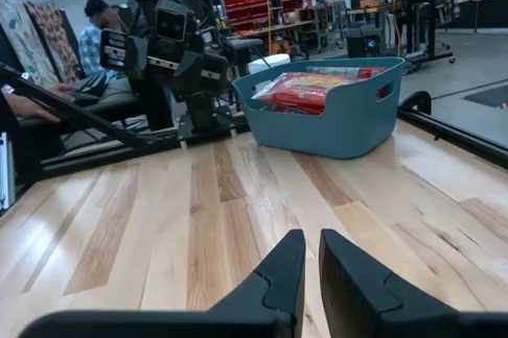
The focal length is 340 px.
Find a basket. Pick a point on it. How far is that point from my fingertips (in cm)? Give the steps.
Where the fingertips would meet: pixel (313, 245), depth ≈ 10.9 cm
Basket: pixel (340, 134), depth ≈ 51.4 cm
Forward = object depth - fingertip depth = 51.4 - 10.9 = 40.5 cm
Right of the fingertips ≈ 7.9 cm
Down from the fingertips ≈ -10.0 cm
Total distance = √(forward² + right² + down²) = √(40.5² + 7.9² + (-10.0)²) = 42.5 cm
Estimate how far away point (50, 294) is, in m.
0.36
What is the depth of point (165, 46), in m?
0.52
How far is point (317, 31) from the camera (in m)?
5.83
